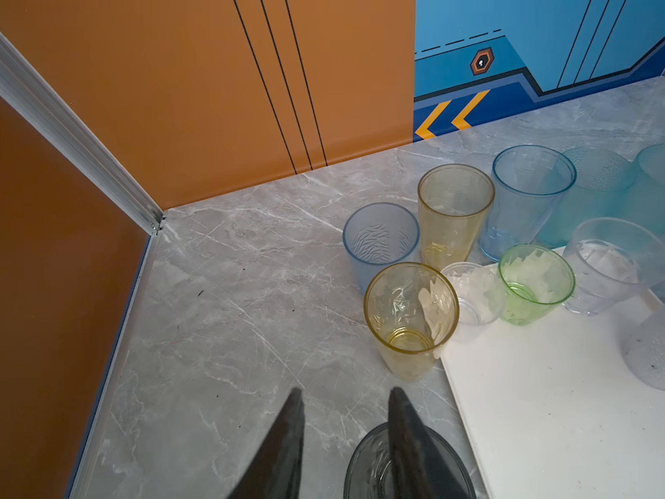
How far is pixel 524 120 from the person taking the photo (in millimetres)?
564

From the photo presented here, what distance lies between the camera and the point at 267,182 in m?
0.621

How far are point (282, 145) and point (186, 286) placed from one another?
12.48 inches

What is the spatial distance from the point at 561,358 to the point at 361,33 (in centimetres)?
53.0

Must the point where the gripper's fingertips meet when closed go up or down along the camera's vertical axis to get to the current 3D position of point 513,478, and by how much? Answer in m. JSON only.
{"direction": "down", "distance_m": 0.161}

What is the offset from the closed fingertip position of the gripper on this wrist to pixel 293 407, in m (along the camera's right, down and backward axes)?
(-0.016, -0.005, 0.010)

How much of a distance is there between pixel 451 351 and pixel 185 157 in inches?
23.07

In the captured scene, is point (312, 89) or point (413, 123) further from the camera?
point (413, 123)

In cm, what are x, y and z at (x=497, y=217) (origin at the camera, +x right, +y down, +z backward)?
(20.7, -3.8, -33.8)

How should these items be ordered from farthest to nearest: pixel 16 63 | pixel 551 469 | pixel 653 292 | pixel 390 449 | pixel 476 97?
pixel 476 97 → pixel 16 63 → pixel 653 292 → pixel 551 469 → pixel 390 449

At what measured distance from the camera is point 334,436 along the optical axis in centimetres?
32.6

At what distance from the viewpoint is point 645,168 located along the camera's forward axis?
1.032ft

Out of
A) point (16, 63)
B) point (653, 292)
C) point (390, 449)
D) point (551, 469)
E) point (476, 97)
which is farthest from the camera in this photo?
point (476, 97)

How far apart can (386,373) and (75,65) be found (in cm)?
62.8

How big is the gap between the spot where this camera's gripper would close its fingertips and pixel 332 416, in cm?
27.9

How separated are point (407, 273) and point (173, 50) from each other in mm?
484

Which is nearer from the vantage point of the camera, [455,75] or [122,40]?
[122,40]

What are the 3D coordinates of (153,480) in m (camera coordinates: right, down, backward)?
(-0.209, 0.253, -0.343)

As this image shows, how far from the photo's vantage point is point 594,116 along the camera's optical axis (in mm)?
528

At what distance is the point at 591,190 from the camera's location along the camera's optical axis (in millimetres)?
299

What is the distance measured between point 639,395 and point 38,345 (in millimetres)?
726

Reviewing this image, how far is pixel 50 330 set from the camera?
415 millimetres

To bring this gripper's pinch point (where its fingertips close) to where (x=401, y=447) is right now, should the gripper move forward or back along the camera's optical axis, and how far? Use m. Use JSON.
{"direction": "back", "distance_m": 0.022}

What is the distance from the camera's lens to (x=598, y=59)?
54.5 cm

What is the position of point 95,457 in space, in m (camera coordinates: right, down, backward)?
(-0.297, 0.245, -0.373)

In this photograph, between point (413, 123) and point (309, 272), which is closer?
point (309, 272)

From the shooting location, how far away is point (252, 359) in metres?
0.400
